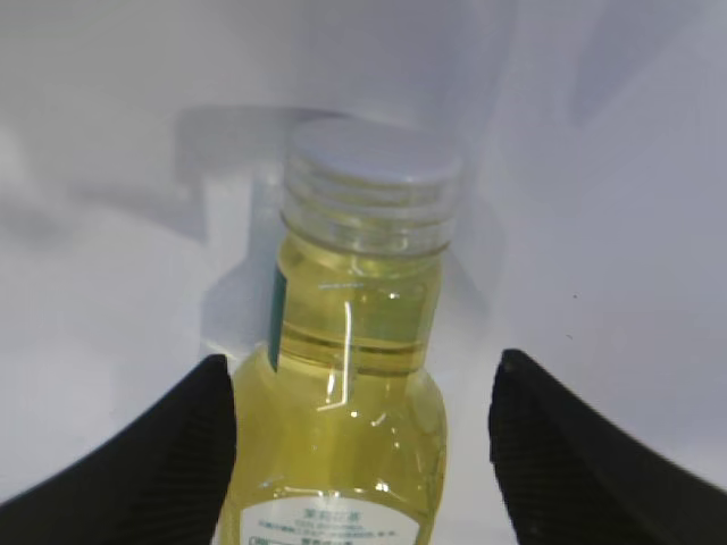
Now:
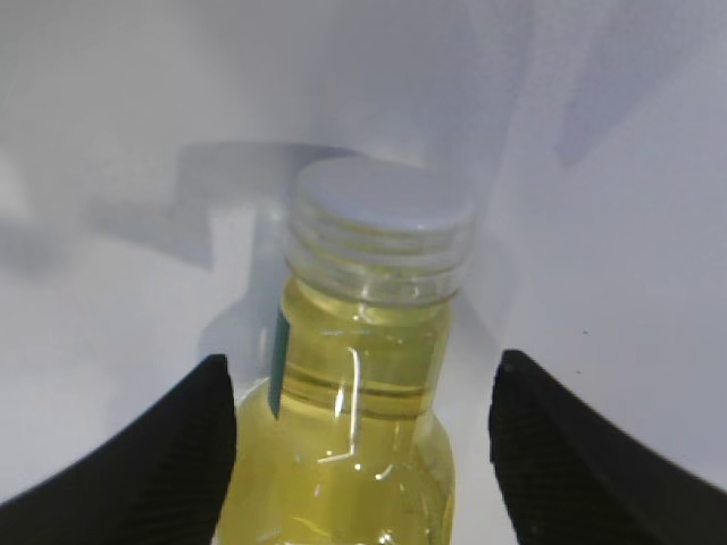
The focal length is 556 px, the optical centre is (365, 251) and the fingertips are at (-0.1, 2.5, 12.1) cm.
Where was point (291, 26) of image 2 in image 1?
out of view
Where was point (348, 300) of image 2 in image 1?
[341, 253]
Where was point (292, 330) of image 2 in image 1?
[289, 285]
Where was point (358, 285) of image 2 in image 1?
[350, 238]
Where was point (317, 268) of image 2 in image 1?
[311, 222]
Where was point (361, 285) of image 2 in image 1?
[354, 238]
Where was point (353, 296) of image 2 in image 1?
[346, 249]
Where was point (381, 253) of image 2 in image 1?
[371, 205]
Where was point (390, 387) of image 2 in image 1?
[383, 344]
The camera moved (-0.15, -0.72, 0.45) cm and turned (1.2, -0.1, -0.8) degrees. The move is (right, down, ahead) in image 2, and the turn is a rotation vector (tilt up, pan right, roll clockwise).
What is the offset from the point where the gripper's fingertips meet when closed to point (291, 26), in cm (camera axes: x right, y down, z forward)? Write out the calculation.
In image 1: out of view, so can't triangulate
Depth ≈ 13.3 cm
Right of the camera = (x - centre x) * depth / focal length = (291 - 365) * 13.3 / 556 = -1.8 cm
Down from the camera = (y - centre y) * depth / focal length = (26 - 251) * 13.3 / 556 = -5.4 cm
Offset = (right, down, depth) - fingertips = (-1.8, -5.4, 13.3) - (-0.1, 2.5, 12.1) = (-1.7, -7.9, 1.2) cm
If I closed now, would that point be between the fingertips? no
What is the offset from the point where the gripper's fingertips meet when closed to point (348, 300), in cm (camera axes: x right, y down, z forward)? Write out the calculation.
In image 1: (341, 253)
Lens distortion: small
With the camera's turn undone = (341, 253) rotated by (-1.2, 0.1, 0.8) degrees = (342, 264)
Parallax in y = 264 - 300 = -36 px
Pixels from centre = 264 - 251 = 13 px
Depth = (focal length * move down - pixels from centre * move ahead) / parallax = (556 * (-0.72) - 13 * 0.45) / (-36) = (-400.32 - 5.85) / (-36) = -406.17 / (-36) = 11.3 cm
Right of the camera = (x - centre x) * depth / focal length = (348 - 365) * 11.3 / 556 = -0.3 cm
Down from the camera = (y - centre y) * depth / focal length = (300 - 251) * 11.3 / 556 = 1.0 cm
Offset = (right, down, depth) - fingertips = (-0.3, 1.0, 11.3) - (-0.1, 2.5, 12.1) = (-0.2, -1.5, -0.8) cm
If I closed now, would that point be between the fingertips? maybe
